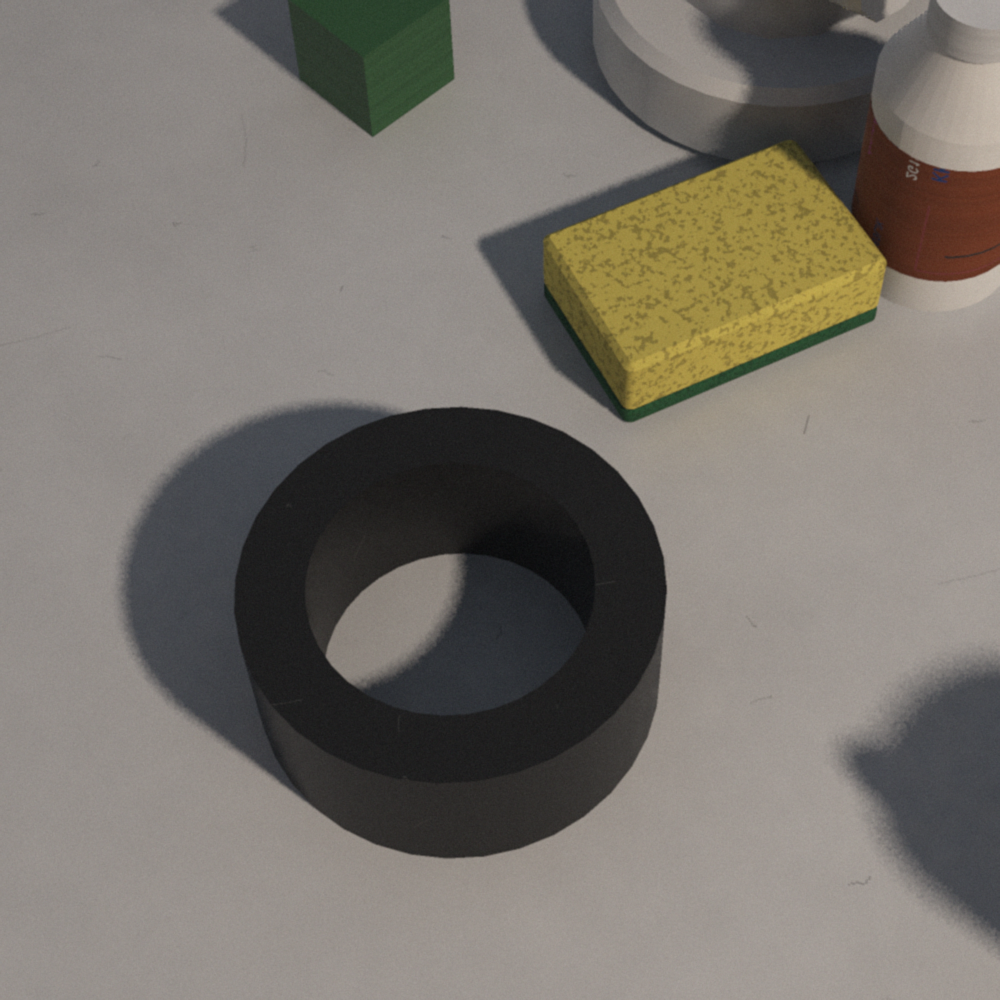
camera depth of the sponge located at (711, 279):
61.3 cm
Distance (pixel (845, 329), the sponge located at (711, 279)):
5.0 cm
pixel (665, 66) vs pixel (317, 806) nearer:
Pixel (317, 806)
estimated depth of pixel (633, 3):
66.6 cm
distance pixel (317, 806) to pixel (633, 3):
28.4 cm
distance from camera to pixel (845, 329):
63.4 cm
